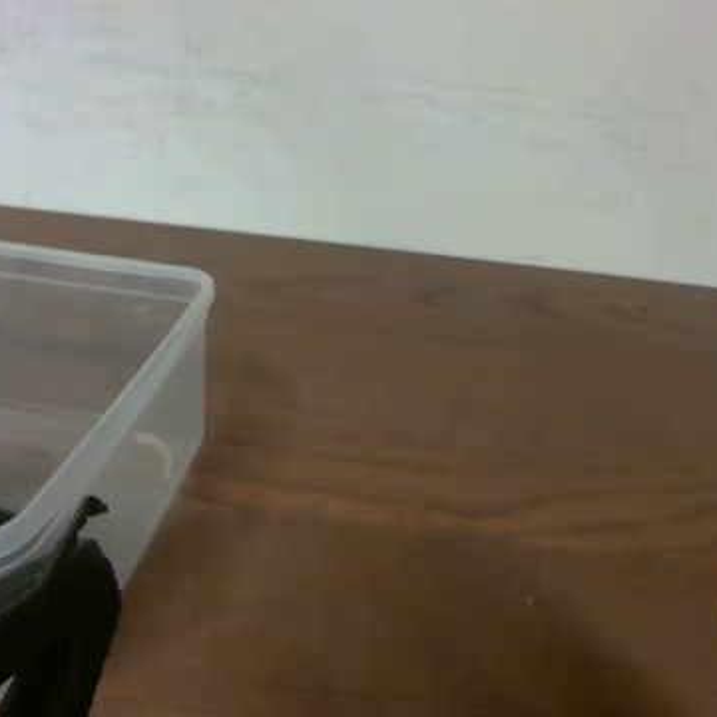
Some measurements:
remaining stroke from the fingertips to the container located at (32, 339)	23.9 cm
left or right from the fingertips to the container	Left
